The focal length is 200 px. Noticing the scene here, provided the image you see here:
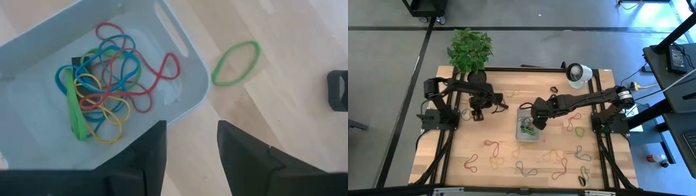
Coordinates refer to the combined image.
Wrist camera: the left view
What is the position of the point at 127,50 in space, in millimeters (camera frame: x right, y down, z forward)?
(-54, -55, 230)

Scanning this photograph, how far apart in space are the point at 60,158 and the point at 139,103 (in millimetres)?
107

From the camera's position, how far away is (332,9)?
270 millimetres

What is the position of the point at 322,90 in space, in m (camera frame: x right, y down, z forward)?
(0.197, -0.009, 0.267)

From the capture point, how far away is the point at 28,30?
167 mm

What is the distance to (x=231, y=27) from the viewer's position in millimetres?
252

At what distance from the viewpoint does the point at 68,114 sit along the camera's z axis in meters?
0.217

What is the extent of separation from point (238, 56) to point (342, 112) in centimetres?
16.2

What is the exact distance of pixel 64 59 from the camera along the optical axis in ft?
0.725

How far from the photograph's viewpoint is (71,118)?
215 mm

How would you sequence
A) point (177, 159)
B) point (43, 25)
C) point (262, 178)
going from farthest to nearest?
point (177, 159)
point (43, 25)
point (262, 178)

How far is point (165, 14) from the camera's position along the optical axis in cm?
17.4

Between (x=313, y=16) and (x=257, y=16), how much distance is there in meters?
0.080

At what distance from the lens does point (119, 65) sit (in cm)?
22.9

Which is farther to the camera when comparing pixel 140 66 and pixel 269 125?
pixel 269 125

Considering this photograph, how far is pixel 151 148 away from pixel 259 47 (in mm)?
230
